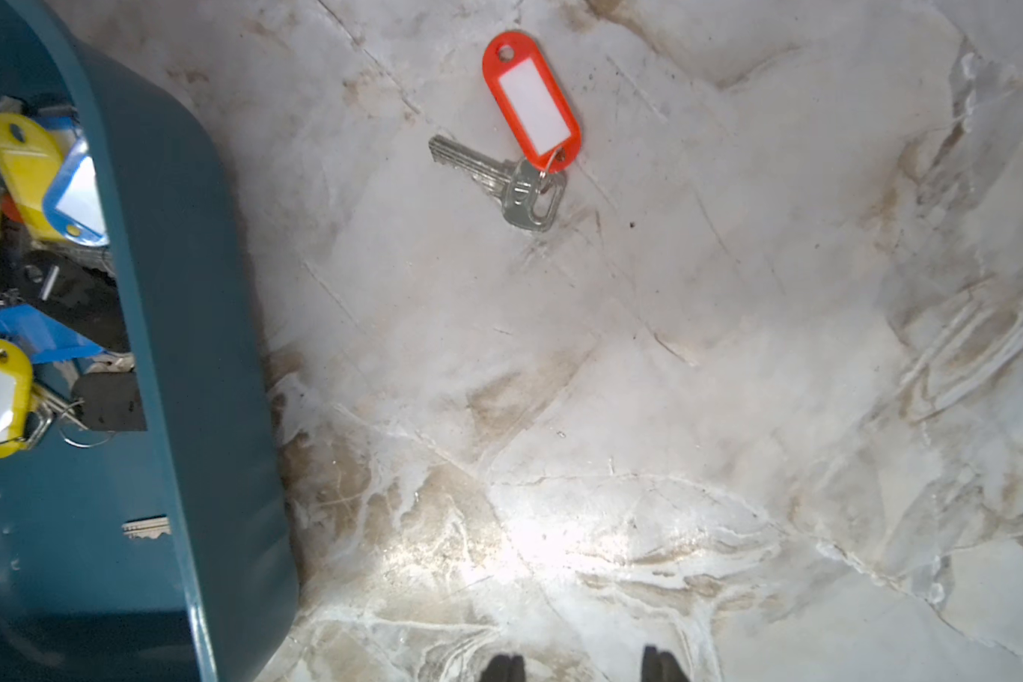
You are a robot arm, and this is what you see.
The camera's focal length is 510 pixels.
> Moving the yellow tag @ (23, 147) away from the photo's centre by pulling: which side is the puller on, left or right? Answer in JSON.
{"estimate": "left"}
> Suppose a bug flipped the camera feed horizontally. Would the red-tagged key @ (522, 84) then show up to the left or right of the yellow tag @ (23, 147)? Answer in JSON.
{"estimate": "left"}
